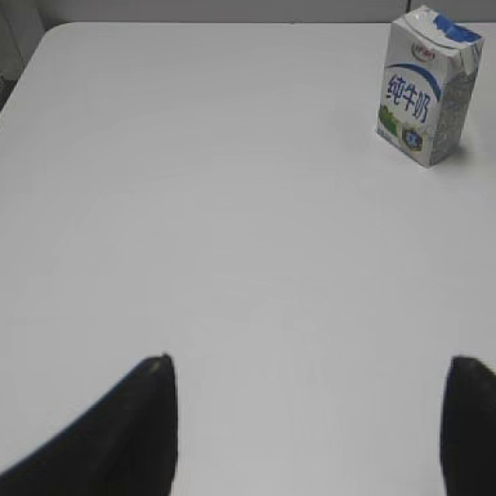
my fingertips and the blue-and-white carton at x=432, y=56: how far apart?
roughly 39.1 cm
